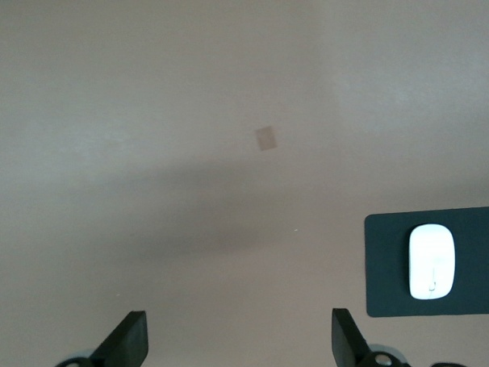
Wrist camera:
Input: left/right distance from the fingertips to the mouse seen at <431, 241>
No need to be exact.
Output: right by 24 cm
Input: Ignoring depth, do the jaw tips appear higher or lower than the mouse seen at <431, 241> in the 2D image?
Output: lower
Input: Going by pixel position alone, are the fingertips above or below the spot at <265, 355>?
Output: above
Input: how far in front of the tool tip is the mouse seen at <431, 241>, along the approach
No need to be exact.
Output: 26 cm
